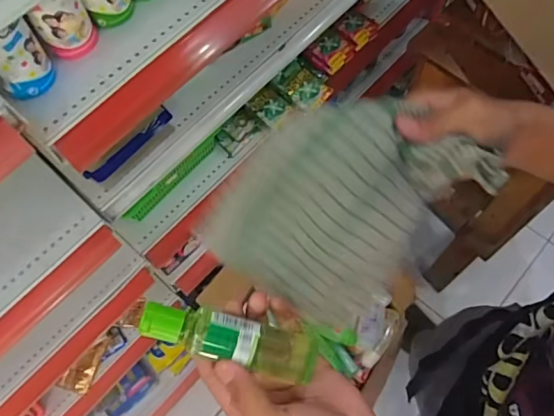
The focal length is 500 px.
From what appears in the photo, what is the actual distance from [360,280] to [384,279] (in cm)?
1.7

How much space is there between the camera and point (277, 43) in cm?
76.2

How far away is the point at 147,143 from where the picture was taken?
67.7 centimetres

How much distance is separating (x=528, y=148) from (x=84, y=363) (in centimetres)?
92.6

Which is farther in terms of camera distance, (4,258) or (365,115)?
(4,258)

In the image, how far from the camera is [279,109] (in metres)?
0.889

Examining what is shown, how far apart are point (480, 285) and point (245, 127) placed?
0.949 m

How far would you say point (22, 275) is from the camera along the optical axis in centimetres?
63.4

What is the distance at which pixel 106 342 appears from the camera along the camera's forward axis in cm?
101.7

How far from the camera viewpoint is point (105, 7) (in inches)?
20.71

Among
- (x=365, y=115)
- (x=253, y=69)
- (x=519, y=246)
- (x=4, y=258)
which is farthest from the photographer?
(x=519, y=246)

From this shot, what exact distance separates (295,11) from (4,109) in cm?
47.5

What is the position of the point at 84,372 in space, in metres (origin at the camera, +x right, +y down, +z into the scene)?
(-0.386, 0.331, 1.000)

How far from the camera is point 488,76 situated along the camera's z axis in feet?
2.623

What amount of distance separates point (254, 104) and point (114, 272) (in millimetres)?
376

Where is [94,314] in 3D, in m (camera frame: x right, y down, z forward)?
(-0.304, 0.178, 0.833)

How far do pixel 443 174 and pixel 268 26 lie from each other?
20.24 inches

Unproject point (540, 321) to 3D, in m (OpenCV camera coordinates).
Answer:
(0.213, 0.092, 0.401)

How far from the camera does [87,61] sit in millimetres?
538

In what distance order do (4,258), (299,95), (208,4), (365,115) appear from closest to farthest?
1. (365,115)
2. (208,4)
3. (4,258)
4. (299,95)

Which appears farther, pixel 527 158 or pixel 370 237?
pixel 527 158

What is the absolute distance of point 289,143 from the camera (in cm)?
32.8

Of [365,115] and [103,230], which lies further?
[103,230]
